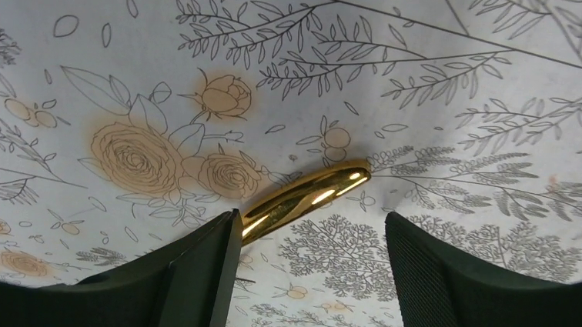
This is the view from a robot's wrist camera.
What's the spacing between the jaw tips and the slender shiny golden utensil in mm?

18 mm

